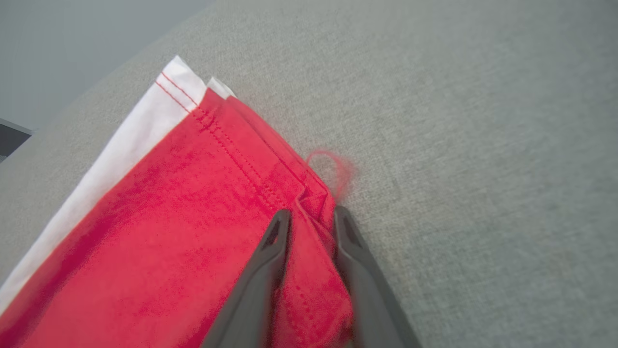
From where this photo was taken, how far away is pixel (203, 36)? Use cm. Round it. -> Around 15 cm
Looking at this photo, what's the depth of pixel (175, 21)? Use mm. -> Around 162 mm
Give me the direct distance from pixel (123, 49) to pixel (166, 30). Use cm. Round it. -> Around 5 cm
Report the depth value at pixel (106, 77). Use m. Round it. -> Around 0.18 m
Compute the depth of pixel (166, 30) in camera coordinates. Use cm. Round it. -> Around 16 cm
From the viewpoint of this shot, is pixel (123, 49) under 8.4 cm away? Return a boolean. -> False
